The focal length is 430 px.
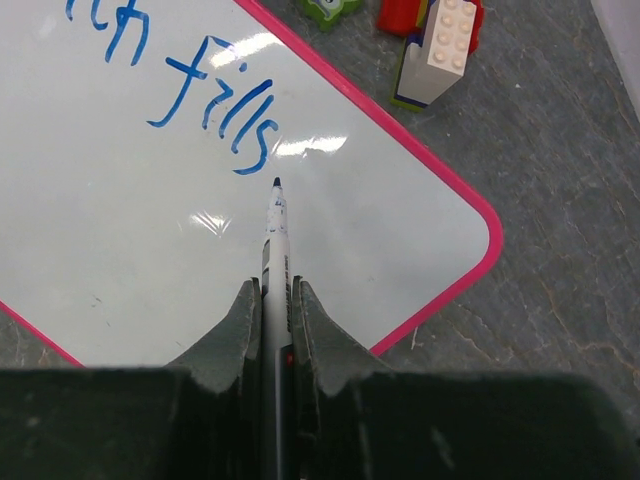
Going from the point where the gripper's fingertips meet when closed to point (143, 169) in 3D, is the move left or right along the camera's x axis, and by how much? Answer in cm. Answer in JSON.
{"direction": "left", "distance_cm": 8.2}

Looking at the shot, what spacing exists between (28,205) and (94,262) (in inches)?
2.10

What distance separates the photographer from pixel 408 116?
1.381 feet

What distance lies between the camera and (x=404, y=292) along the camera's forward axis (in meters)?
0.227

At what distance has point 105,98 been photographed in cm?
21.4

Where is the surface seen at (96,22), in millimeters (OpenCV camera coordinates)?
(-107, -105, 198)

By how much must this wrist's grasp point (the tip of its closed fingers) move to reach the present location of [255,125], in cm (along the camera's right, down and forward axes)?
(-1.7, -7.2, 5.6)

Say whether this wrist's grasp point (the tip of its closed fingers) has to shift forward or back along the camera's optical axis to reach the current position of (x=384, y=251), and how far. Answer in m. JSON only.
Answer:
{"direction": "forward", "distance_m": 0.071}

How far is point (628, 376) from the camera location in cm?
45.3

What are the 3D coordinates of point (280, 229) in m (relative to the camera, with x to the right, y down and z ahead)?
(-0.015, -0.004, 0.158)

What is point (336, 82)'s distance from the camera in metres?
0.191

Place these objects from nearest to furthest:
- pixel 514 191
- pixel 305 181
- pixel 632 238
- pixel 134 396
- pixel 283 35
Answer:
pixel 134 396 → pixel 283 35 → pixel 305 181 → pixel 514 191 → pixel 632 238

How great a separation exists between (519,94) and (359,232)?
0.329 meters

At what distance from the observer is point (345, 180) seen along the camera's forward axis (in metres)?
0.208

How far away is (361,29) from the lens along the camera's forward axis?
41.8 centimetres

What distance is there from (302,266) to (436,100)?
0.906 feet

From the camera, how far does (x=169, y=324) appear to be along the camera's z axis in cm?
27.0

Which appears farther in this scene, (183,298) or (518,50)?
(518,50)

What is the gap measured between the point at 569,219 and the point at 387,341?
12.17 inches

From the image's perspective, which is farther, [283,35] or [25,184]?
[25,184]

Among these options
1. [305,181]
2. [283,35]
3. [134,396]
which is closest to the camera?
[134,396]

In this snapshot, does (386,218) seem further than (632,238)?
No

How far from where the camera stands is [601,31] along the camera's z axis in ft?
1.588

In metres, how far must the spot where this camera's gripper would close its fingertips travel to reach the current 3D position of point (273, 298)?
0.032

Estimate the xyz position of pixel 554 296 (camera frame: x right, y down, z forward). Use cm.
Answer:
(22.8, 5.5, 44.1)

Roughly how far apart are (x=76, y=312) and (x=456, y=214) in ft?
0.821

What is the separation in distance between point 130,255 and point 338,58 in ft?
0.894
